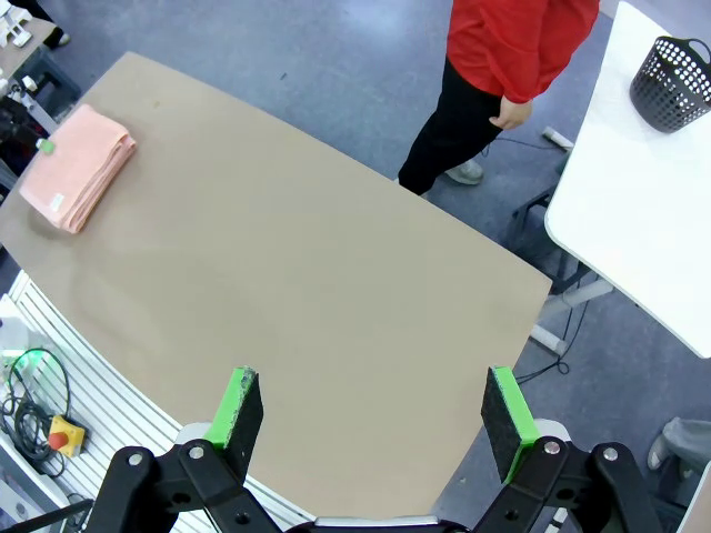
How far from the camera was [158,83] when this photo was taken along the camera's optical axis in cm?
82.0

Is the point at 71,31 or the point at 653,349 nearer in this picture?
the point at 653,349

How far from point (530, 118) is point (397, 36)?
885mm

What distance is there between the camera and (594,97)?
2.865 feet

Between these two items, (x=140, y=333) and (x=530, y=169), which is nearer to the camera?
(x=140, y=333)

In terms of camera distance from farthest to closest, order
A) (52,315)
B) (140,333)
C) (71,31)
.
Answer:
(71,31), (52,315), (140,333)

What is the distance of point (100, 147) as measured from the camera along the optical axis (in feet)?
2.279

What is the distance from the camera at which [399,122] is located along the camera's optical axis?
6.020 ft

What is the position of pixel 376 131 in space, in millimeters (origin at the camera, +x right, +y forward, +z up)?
(91, 1816, 675)

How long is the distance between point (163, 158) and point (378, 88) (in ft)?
4.663

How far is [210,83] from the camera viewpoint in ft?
6.203

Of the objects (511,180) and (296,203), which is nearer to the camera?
(296,203)

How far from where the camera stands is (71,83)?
1794mm

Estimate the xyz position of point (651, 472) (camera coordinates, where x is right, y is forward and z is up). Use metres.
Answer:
(1.510, 1.468, -1.018)

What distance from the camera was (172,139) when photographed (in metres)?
0.778

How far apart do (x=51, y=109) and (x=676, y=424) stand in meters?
3.989

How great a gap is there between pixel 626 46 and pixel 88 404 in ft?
6.097

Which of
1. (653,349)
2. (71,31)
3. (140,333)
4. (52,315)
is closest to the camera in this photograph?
(140,333)

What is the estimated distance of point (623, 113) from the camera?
860mm

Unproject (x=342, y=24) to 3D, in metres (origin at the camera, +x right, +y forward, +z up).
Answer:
(-0.083, 2.024, 1.451)

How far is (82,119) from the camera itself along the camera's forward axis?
2.321 feet

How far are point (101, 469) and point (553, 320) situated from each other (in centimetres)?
177.9

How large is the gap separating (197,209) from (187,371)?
1.023 ft
